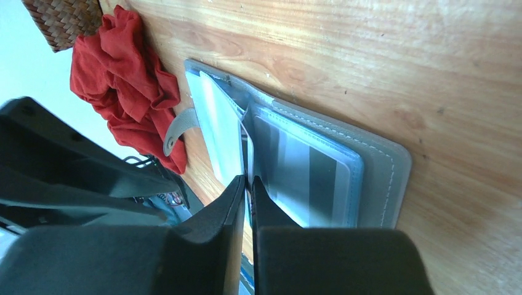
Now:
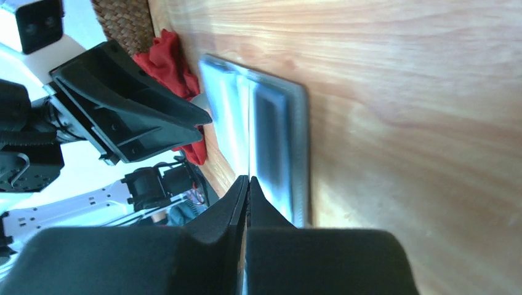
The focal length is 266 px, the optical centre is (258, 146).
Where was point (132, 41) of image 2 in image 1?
[70, 18]
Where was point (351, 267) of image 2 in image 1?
on the gripper
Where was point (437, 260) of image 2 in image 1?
out of view
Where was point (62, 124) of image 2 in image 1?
out of view
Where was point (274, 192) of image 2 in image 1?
hidden
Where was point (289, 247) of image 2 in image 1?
on the gripper
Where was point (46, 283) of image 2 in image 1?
on the gripper
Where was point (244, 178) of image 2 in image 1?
on the gripper
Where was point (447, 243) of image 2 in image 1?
out of view
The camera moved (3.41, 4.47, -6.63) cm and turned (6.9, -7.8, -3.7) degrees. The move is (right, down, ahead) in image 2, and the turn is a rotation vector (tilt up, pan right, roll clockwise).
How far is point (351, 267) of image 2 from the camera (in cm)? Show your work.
Same point in image 1: it moves with the camera, so can't triangulate
Depth ≈ 3.0 cm
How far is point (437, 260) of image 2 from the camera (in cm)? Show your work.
Same point in image 1: out of view, so can't triangulate
Depth ≈ 9.5 cm
